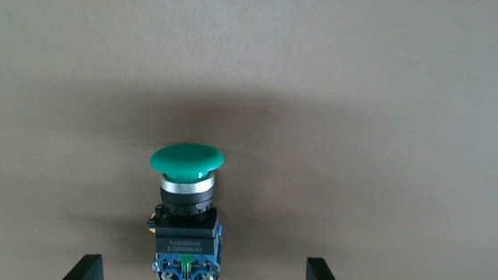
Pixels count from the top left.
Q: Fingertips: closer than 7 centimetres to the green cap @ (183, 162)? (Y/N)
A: Y
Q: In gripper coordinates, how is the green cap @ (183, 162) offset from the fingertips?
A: left: 1.3 centimetres, up: 4.6 centimetres, forward: 1.8 centimetres
